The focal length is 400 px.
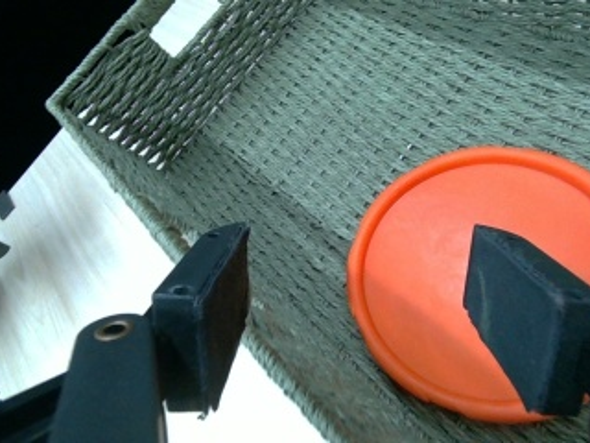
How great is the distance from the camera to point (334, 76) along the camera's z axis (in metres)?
0.338

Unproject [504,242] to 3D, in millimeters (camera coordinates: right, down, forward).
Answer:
(47, 5, 87)

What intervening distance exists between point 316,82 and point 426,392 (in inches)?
10.10

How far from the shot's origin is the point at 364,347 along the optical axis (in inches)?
9.48

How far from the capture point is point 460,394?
7.62 inches

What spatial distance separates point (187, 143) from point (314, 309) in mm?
212

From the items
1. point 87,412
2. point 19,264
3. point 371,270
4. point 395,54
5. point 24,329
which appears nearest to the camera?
point 87,412

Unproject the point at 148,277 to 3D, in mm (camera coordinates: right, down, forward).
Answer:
(-127, 49, 357)

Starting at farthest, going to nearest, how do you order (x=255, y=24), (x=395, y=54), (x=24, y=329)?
(x=24, y=329) > (x=255, y=24) > (x=395, y=54)

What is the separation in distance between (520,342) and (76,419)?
0.076m

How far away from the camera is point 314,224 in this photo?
291mm

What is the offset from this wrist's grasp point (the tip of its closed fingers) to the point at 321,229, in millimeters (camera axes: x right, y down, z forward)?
(4, -1, 174)

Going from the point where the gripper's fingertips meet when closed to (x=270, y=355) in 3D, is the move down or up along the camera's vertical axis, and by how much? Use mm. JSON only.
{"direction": "down", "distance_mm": 40}

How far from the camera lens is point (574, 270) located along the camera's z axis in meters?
0.191

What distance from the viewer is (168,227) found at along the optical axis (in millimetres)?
195

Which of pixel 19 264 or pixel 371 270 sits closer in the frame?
pixel 371 270

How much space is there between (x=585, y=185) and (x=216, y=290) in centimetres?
20.4

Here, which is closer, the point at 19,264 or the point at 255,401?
the point at 255,401

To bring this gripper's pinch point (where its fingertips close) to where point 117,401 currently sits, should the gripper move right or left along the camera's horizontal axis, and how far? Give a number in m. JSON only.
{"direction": "left", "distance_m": 0.039}

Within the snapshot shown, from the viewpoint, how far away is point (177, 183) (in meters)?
0.373

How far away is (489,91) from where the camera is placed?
0.264 metres

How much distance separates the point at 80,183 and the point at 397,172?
0.366 meters

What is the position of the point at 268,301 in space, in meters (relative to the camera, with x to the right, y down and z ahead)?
(-0.017, 0.051, 0.258)

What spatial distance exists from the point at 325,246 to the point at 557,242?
5.52 inches

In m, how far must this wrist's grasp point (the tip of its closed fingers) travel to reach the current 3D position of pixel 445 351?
0.128

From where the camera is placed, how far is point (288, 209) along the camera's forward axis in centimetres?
30.6
